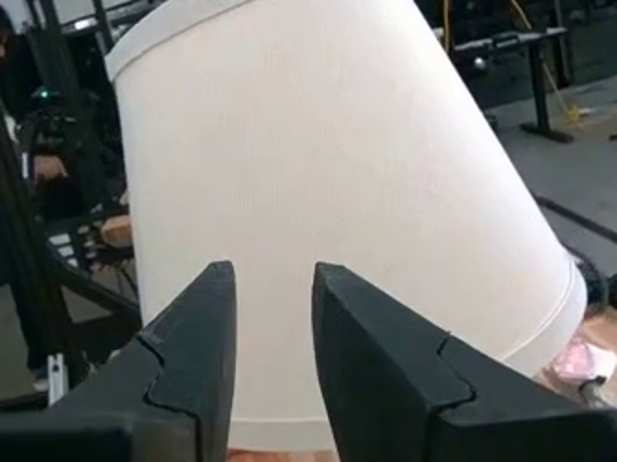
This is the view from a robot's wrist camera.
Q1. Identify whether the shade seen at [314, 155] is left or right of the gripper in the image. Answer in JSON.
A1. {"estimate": "right"}

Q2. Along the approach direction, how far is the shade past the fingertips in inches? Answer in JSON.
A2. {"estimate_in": 5.7}

